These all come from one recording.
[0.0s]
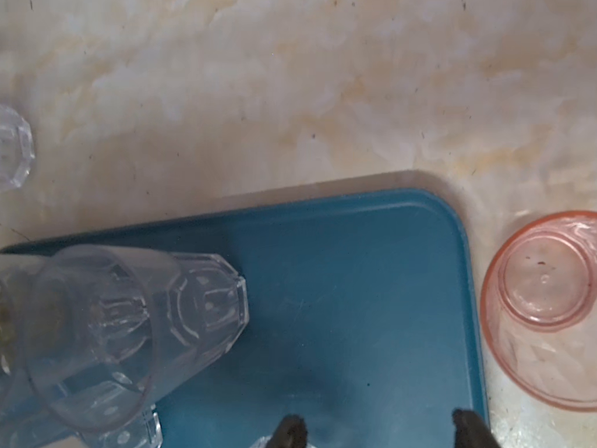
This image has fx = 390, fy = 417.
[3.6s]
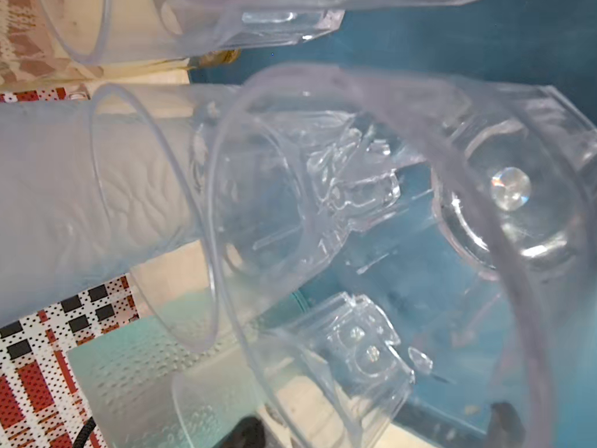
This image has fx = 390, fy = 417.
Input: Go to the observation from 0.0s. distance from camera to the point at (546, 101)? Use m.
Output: The depth is 0.204 m.
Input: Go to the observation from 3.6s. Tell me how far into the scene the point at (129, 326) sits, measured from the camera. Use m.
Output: Roughly 0.229 m.
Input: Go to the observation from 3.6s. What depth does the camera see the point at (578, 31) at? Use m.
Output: That's 0.098 m.
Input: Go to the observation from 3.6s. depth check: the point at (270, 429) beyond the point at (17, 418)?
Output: No.
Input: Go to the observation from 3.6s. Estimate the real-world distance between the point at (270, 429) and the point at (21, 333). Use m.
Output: The distance is about 0.577 m.
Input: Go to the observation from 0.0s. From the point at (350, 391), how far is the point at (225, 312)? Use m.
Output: Roughly 0.093 m.
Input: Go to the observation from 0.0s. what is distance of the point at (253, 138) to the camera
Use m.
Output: Somewhere near 0.284 m.
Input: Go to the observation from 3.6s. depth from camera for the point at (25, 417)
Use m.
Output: It's 0.621 m away.
